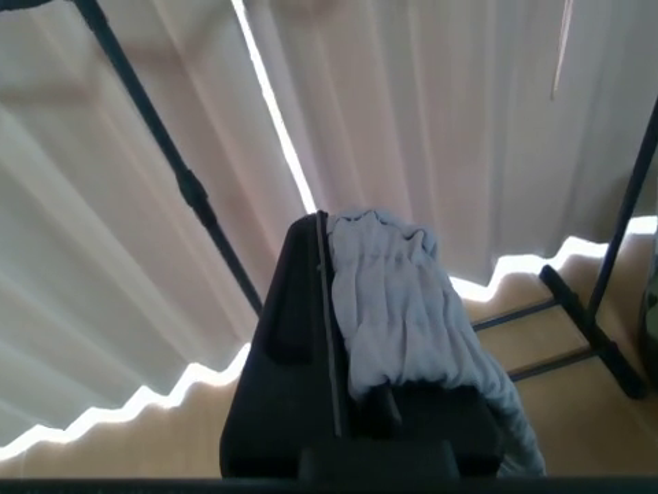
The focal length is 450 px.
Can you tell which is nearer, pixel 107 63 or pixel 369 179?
pixel 107 63

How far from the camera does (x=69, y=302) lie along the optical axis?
3.220ft

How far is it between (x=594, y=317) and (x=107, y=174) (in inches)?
46.27

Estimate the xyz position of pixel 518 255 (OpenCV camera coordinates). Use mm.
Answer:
(528, 24, 1282)

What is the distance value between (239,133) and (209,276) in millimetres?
389

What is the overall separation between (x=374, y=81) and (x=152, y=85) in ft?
1.21

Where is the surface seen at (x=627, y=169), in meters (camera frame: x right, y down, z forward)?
(0.716, -0.187, 1.116)

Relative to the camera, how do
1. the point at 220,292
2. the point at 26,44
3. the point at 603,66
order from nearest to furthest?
the point at 26,44, the point at 603,66, the point at 220,292

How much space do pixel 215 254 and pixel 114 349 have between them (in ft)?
1.44

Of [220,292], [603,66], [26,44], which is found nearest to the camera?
[26,44]

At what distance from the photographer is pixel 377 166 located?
924 millimetres

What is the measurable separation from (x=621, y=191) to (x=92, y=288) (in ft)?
4.30

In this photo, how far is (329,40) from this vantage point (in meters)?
0.72

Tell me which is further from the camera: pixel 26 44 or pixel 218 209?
pixel 218 209

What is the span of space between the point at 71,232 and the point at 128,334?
14.34 inches

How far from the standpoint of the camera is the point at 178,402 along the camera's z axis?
131.0 centimetres

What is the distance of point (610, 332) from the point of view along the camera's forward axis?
3.832 ft

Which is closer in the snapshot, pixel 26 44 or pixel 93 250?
pixel 26 44

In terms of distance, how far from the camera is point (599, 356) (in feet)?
3.75

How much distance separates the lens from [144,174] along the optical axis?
31.64 inches

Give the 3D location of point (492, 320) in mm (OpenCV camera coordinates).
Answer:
(448, 202, 1260)

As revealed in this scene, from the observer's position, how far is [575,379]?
1123mm

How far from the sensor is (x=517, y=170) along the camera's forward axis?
103.4 centimetres
